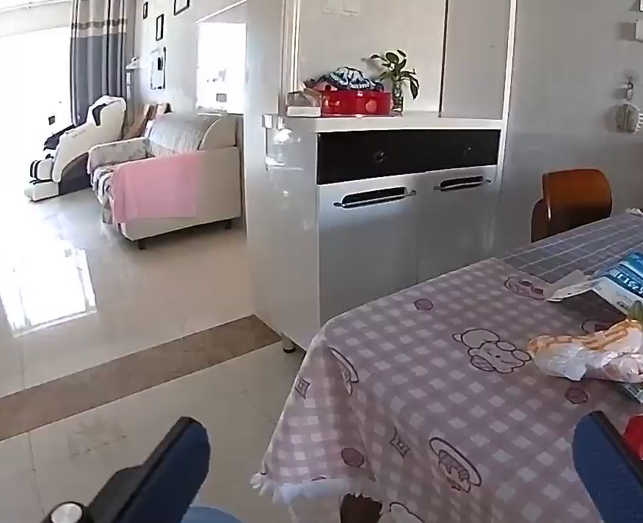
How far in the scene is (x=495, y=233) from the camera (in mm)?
1854

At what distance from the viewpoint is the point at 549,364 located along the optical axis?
351 millimetres

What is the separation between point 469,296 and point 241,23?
3013mm

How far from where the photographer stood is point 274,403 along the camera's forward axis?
1.431 metres

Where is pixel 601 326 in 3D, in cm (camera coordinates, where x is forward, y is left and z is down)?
(45.9, -33.0, 7.4)

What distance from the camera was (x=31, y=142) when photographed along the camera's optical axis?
15.593ft

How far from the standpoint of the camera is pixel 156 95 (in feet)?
14.831

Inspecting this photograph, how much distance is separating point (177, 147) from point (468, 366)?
10.635ft

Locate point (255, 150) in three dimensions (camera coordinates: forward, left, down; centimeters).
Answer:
(166.1, 25.6, -41.4)

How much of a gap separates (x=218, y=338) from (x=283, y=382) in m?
0.409

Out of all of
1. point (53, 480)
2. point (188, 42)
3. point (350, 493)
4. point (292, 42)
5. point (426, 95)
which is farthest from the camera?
point (188, 42)

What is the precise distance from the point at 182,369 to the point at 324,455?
48.88 inches

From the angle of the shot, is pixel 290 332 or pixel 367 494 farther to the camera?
pixel 290 332

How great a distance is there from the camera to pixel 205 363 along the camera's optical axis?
164.3 cm

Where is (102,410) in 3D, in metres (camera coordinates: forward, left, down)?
(1.373, 0.774, 0.489)

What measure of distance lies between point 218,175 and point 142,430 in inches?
77.75

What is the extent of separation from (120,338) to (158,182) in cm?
121.9

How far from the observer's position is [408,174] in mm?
1462

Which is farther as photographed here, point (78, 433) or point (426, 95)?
point (426, 95)

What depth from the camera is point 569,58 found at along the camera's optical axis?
1377 mm

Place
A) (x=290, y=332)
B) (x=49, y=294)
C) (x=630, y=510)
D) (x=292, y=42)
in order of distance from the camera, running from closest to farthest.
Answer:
(x=630, y=510)
(x=292, y=42)
(x=290, y=332)
(x=49, y=294)

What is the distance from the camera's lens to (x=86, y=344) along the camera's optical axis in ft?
5.817

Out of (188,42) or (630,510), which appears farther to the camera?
(188,42)
